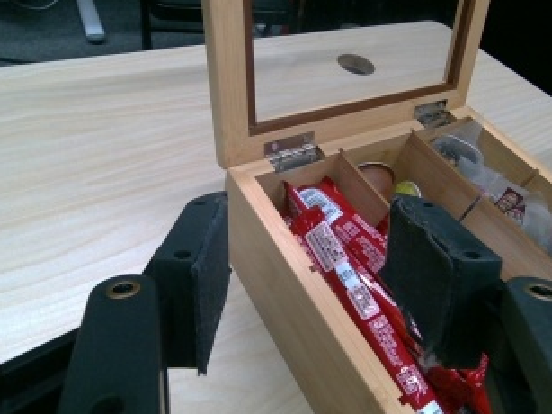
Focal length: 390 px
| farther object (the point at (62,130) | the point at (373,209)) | The point at (62,130) |
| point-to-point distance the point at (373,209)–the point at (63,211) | 8.5 inches |
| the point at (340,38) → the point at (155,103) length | 7.8 inches |
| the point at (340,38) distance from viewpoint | 10.1 inches |
